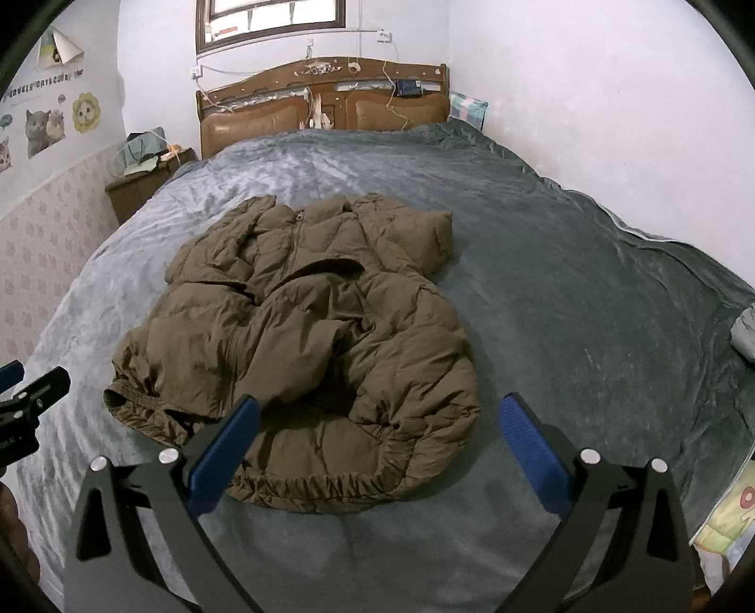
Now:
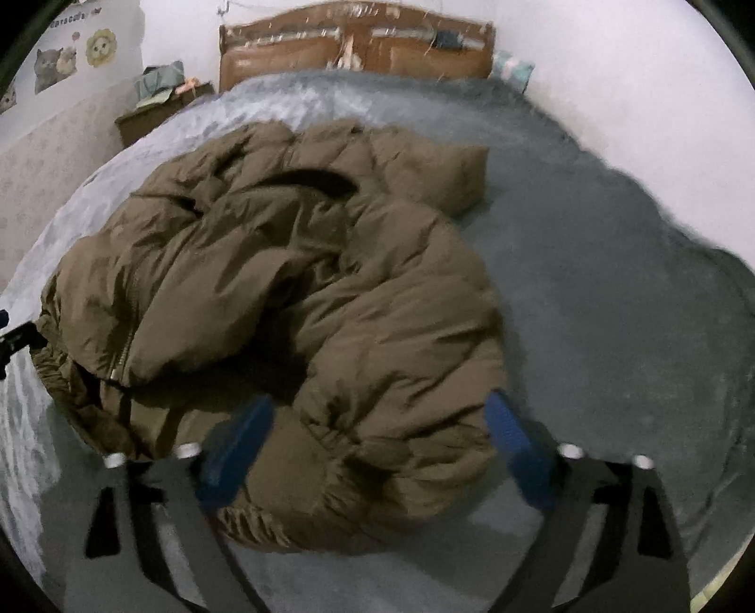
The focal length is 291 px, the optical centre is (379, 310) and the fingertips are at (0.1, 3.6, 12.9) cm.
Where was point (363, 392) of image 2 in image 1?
[396, 396]
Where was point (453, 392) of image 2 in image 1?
[444, 387]
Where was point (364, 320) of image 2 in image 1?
[389, 358]
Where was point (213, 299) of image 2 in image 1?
[299, 356]
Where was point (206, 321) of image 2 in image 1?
[297, 370]
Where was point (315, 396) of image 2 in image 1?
[367, 404]
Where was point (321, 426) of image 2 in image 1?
[371, 424]
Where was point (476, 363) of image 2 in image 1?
[455, 371]
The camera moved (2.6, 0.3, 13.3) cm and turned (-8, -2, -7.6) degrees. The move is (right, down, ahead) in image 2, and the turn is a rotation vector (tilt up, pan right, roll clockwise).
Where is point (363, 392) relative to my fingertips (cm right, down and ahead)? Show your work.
In image 1: (396, 396)
Lens distortion: small
With the camera's turn undone = (396, 396) rotated by (8, 2, 7.6) degrees = (397, 356)
Shift in y = 356 - 392 = -36 px
Pixels from centre = 356 - 310 = 46 px
Depth = (focal length × move down - pixels from centre × move ahead) / shift = (291 × 0.3 - 46 × 13.3) / (-36) = (87.3 - 611.8) / (-36) = -524.5 / (-36) = 14.6 cm
Right of the camera ≈ -0.9 cm
Down from the camera ≈ 4.3 cm
Offset = (right, down, depth) - fingertips = (-0.9, 4.3, 14.6) - (0.1, 3.6, 12.9) = (-1.0, 0.7, 1.7) cm
Would closing now pinch that exact spot? maybe
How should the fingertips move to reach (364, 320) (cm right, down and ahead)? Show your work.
In image 1: (389, 358)
Lens distortion: small
With the camera's turn undone = (389, 358) rotated by (8, 2, 7.6) degrees = (395, 319)
Shift in x = 395 - 364 = 31 px
Pixels from centre = 395 - 379 = 16 px
Depth = (focal length × move right - pixels from centre × move ahead) / shift = (291 × 2.6 - 16 × 13.3) / 31 = (756.6 - 212.8) / 31 = 543.8 / 31 = 17.5 cm
Right of the camera = (x - centre x) × depth / focal length = (364 - 379) × 17.5 / 291 = -0.9 cm
Down from the camera = (y - centre y) × depth / focal length = (320 - 310) × 17.5 / 291 = 0.6 cm
Offset = (right, down, depth) - fingertips = (-0.9, 0.6, 17.5) - (0.1, 3.6, 12.9) = (-1.0, -3.0, 4.6) cm
Would closing now pinch that exact spot? no
